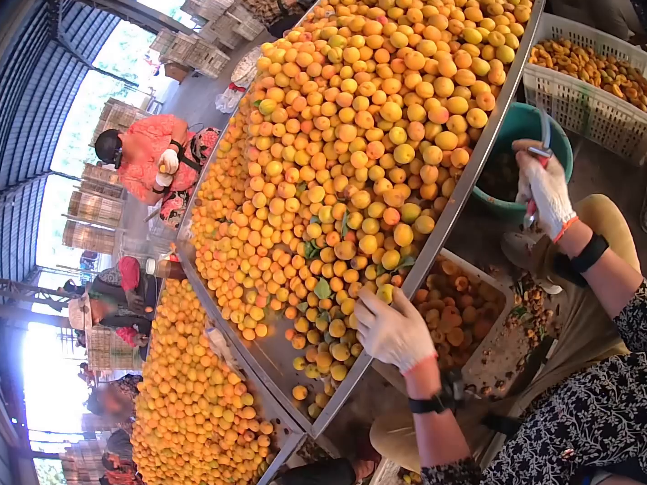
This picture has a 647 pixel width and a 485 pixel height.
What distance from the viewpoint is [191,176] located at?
4.338ft

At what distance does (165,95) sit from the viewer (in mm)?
4327

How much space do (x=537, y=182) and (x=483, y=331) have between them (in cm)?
37.9

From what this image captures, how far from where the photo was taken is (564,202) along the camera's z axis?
0.264 m

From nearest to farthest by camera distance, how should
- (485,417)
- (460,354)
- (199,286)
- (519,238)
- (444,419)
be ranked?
1. (444,419)
2. (485,417)
3. (460,354)
4. (519,238)
5. (199,286)

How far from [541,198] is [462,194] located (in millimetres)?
161

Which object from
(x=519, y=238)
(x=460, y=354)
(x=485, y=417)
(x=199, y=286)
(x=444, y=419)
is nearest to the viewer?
(x=444, y=419)

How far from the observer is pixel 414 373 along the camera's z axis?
1.152 ft

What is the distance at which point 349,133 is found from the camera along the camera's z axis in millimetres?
557

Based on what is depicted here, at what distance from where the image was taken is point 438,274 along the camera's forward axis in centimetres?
63.0

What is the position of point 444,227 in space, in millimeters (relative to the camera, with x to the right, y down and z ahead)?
(206, -28, 447)

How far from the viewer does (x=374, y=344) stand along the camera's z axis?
1.302 feet

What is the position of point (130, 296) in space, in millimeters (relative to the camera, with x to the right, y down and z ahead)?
(-945, 242, 1096)

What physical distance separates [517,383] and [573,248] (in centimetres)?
60.5

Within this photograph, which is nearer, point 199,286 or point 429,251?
point 429,251

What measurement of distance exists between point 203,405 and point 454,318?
826mm

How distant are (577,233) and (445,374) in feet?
0.937

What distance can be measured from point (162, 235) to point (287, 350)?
1.812 m

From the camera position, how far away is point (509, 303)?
0.497 metres

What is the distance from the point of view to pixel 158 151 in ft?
3.872

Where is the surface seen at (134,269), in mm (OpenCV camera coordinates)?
(-1028, 123, 1248)

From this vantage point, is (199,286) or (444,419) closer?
(444,419)
